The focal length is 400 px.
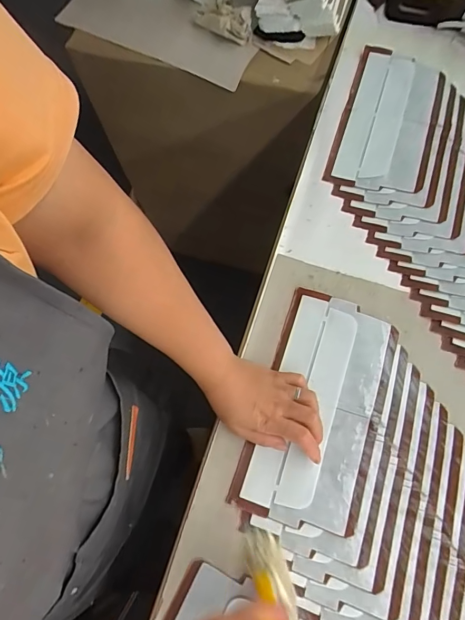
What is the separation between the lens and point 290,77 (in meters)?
0.637

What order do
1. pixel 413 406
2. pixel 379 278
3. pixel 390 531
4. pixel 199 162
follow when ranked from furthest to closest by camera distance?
pixel 199 162, pixel 379 278, pixel 413 406, pixel 390 531

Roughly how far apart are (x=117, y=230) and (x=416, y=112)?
456mm

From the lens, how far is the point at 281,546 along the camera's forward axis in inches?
15.57

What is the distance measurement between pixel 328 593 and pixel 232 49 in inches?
29.16

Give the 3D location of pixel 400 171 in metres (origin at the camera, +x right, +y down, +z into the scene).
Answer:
(0.216, -0.177, 0.516)

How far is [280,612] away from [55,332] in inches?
10.48

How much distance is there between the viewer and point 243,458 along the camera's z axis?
0.425 meters

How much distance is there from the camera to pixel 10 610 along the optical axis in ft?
0.569

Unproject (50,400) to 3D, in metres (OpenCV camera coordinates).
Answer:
(-0.078, 0.039, 0.174)

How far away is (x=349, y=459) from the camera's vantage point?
1.352ft

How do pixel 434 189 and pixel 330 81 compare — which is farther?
pixel 330 81

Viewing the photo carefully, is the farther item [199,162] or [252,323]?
[199,162]

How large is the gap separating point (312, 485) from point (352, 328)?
0.570 feet

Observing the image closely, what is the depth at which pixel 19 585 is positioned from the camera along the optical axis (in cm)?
17.4

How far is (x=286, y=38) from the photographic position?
2.032 ft

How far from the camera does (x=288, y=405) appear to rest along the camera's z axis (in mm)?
410

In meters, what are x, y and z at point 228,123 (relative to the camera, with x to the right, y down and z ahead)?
(-0.007, -0.332, 0.716)

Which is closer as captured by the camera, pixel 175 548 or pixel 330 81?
pixel 175 548

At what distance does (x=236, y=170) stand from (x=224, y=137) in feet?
0.263

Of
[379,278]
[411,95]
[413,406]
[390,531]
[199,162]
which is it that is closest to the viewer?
[390,531]

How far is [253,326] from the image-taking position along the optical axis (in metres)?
0.474

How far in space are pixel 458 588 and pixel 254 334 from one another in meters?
0.308
